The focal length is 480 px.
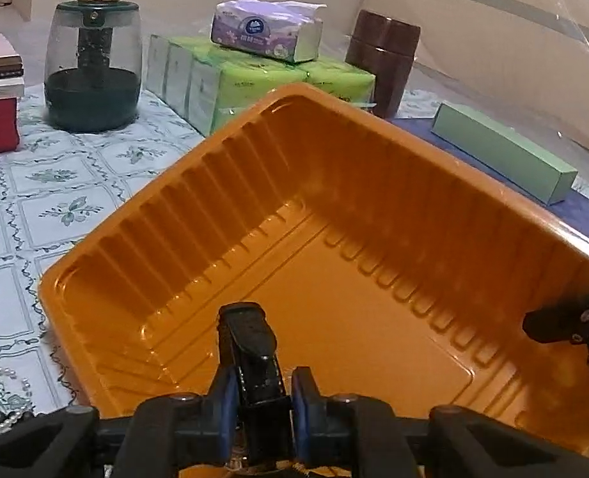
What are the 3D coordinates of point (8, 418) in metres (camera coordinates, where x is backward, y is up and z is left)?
(-0.195, -0.089, 0.142)

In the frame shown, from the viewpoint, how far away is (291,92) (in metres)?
0.290

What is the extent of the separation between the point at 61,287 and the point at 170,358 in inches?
3.02

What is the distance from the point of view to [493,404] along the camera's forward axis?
8.30 inches

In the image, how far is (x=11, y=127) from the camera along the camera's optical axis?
0.443 metres

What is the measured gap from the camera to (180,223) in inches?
11.14

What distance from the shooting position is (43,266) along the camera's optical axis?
308mm

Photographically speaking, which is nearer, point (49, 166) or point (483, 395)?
point (483, 395)

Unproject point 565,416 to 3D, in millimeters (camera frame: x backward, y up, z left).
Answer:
(-183, -80, -126)

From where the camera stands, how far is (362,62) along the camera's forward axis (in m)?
0.733

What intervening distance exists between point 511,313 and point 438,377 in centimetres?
5.0

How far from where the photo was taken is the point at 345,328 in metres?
0.258

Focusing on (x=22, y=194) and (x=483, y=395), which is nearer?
(x=483, y=395)

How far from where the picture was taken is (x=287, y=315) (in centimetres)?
26.9

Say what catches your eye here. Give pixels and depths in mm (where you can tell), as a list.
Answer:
- orange tray (343, 251): 288 mm
- green box (503, 152): 536 mm
- black watch (252, 360): 139 mm
- brown canister (385, 59): 720 mm
- green-based glass jar (94, 62)

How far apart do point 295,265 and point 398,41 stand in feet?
1.846

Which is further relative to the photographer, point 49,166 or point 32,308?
point 49,166

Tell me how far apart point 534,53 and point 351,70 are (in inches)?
36.60
